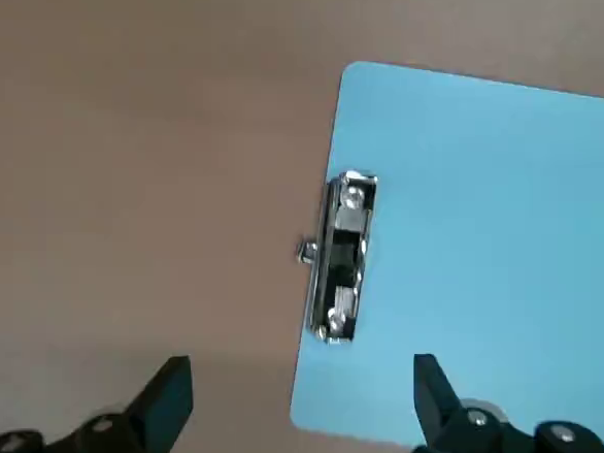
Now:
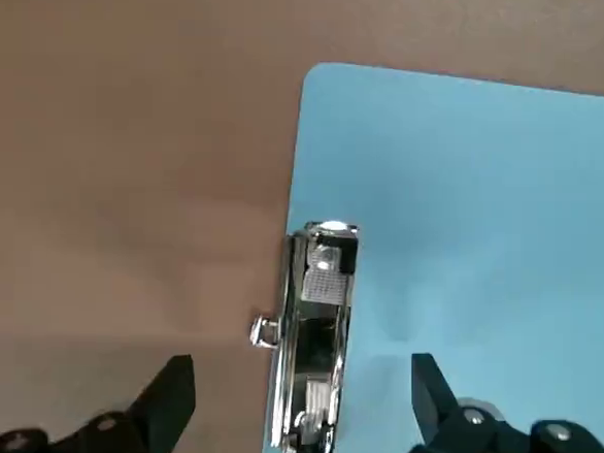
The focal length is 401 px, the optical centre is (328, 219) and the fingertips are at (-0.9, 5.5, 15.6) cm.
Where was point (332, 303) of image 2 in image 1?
[356, 231]
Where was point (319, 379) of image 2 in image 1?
[344, 285]
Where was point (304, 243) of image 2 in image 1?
[338, 186]
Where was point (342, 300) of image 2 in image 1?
[363, 229]
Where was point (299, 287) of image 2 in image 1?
[333, 219]
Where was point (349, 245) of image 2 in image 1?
[370, 189]
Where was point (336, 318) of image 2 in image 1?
[358, 242]
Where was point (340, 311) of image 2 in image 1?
[361, 236]
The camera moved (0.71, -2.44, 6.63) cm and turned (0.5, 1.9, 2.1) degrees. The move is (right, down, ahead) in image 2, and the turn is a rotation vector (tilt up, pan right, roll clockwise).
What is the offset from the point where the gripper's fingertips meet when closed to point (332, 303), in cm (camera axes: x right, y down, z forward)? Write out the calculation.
Match in image 1: (356, 231)
Lens distortion: small
Corrected for the turn = (356, 231) rotated by (-0.5, -1.9, -2.1) degrees = (343, 234)
Disparity in y = 234 - 303 = -69 px
Pixels from centre = 234 - 219 = 15 px
Depth = (focal length · move down - pixels from centre · move ahead) / disparity = (401 · (-2.44) - 15 · 6.63) / (-69) = (-978.44 - 99.45) / (-69) = -1077.89 / (-69) = 15.6 cm
Right of the camera = (x - centre x) · depth / focal length = (332 - 328) · 15.6 / 401 = 0.2 cm
Down from the camera = (y - centre y) · depth / focal length = (303 - 219) · 15.6 / 401 = 3.3 cm
Offset = (right, down, depth) - fingertips = (0.2, 3.3, 15.6) - (-0.9, 5.5, 15.6) = (1.1, -2.2, 0.0) cm
Between the fingers? no
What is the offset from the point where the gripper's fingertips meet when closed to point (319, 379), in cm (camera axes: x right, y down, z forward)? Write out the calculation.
Match in image 1: (344, 285)
Lens distortion: small
Corrected for the turn = (344, 285) rotated by (-0.5, -1.9, -2.1) degrees = (333, 288)
Disparity in y = 288 - 379 = -91 px
Pixels from centre = 288 - 219 = 69 px
Depth = (focal length · move down - pixels from centre · move ahead) / disparity = (401 · (-2.44) - 69 · 6.63) / (-91) = (-978.44 - 457.47) / (-91) = -1435.91 / (-91) = 15.8 cm
Right of the camera = (x - centre x) · depth / focal length = (319 - 328) · 15.8 / 401 = -0.4 cm
Down from the camera = (y - centre y) · depth / focal length = (379 - 219) · 15.8 / 401 = 6.3 cm
Offset = (right, down, depth) - fingertips = (-0.4, 6.3, 15.8) - (-0.9, 5.5, 15.6) = (0.5, 0.8, 0.2) cm
Between the fingers? yes
